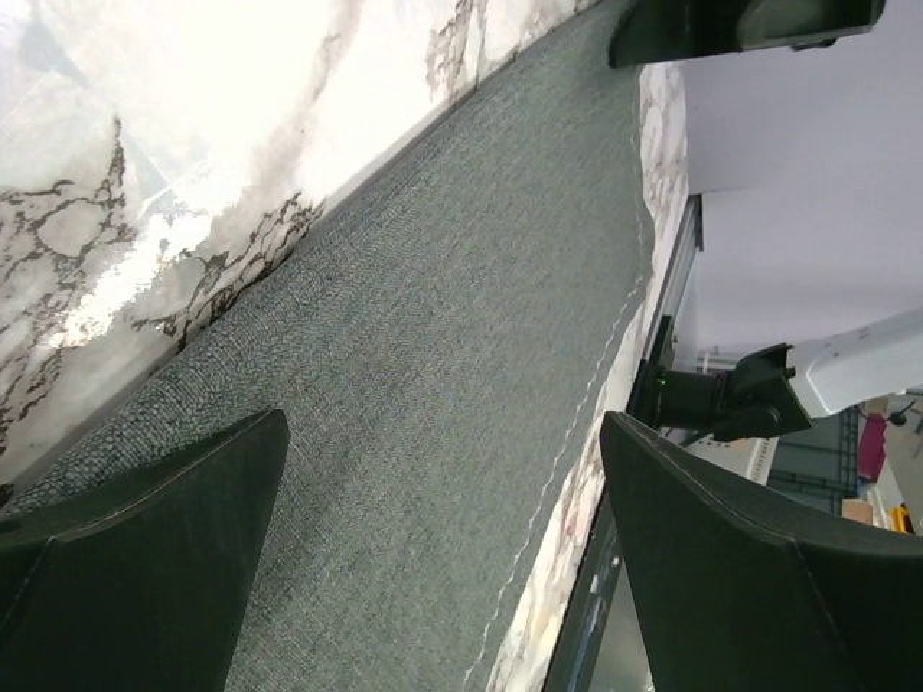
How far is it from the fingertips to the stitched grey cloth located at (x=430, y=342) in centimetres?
7.4 centimetres.
